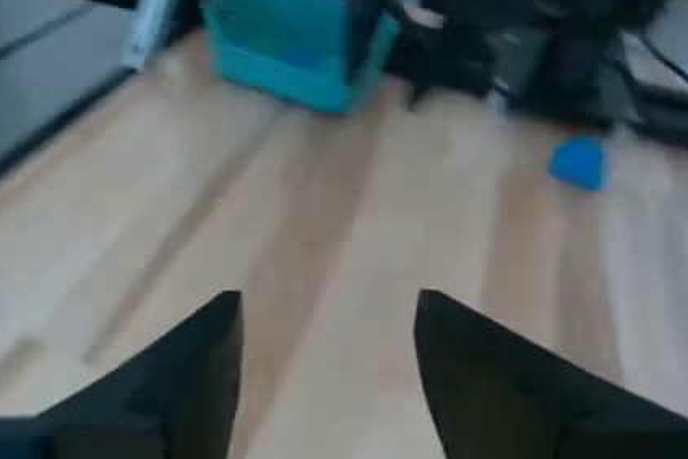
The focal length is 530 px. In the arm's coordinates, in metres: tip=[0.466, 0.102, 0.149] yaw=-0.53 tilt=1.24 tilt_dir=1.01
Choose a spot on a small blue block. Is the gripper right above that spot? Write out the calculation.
Small blue block: at (578, 159)
Where the gripper would land: below the image
Offset right in the image ≈ 0.224 m
Offset up in the image ≈ 0.265 m
Image right, in the arm's axes = (cos(yaw), sin(yaw)) = (cos(-0.53), sin(-0.53)) = (0.863, -0.506)
Image up, in the arm's axes = (-sin(yaw), cos(yaw)) = (0.506, 0.863)
Move = offset right * image right + offset up * image up = 0.224 * (0.863, -0.506) + 0.265 * (0.506, 0.863) = (0.327, 0.115) m
Goal = tip + move = (0.466, 0.102) + (0.327, 0.115) = (0.793, 0.217) m
Length of the move = sqrt(0.327^2 + 0.115^2) = 0.347 m
Lined up (within 0.02 m)? 0.347 >= 0.02, so no
